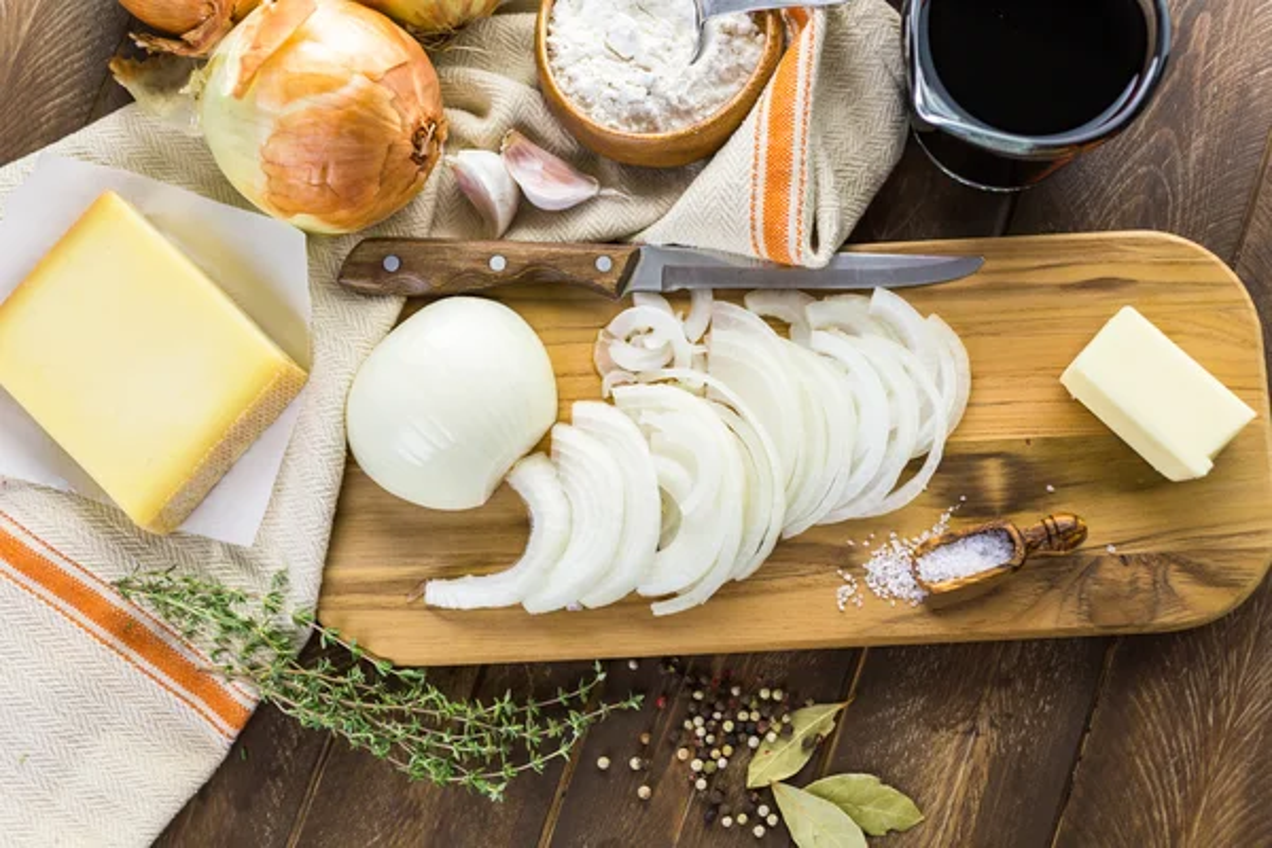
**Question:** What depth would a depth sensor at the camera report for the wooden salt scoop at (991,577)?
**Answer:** 65.9 centimeters.

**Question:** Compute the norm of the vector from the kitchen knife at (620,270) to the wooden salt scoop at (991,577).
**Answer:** 17.5 centimeters.

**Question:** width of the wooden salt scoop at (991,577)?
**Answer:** 2.0 centimeters.

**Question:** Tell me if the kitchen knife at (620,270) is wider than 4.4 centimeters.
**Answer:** Nope.

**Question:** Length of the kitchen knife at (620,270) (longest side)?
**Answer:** 23.3 centimeters.

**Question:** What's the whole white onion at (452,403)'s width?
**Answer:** 7.9 centimeters.

